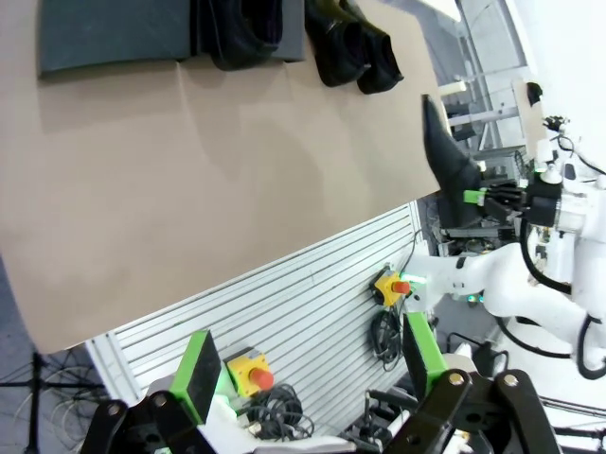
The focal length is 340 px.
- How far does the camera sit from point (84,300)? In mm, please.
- 389 millimeters
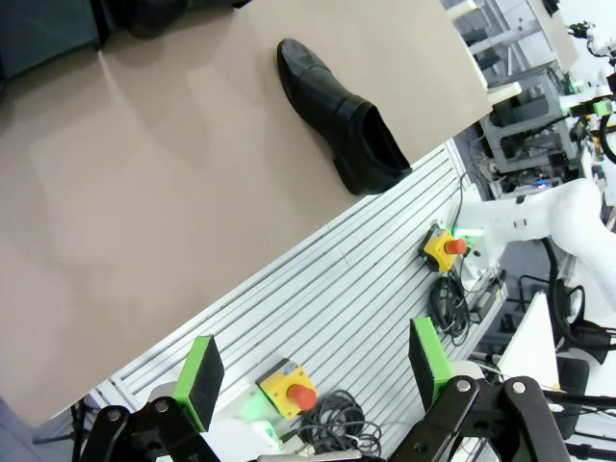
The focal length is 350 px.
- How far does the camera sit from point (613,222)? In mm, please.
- 1754 millimeters
